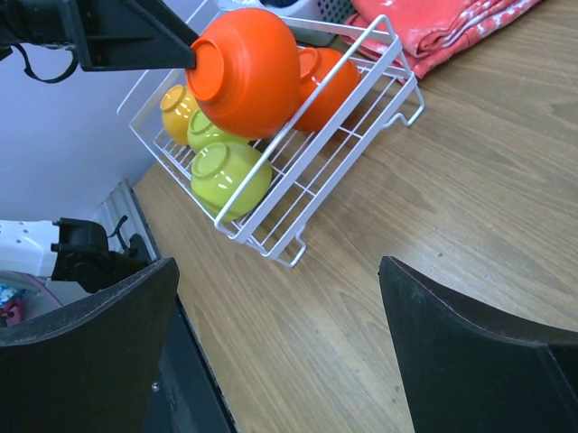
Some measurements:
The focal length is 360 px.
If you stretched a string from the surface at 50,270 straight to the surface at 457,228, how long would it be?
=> 50.0 cm
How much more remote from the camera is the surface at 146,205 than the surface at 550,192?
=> 37.3 cm
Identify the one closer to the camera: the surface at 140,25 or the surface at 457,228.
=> The surface at 140,25
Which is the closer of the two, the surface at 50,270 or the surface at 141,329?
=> The surface at 141,329
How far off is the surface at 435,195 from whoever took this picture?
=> 37.1 cm
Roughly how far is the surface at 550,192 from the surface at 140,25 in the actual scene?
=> 37.3 cm
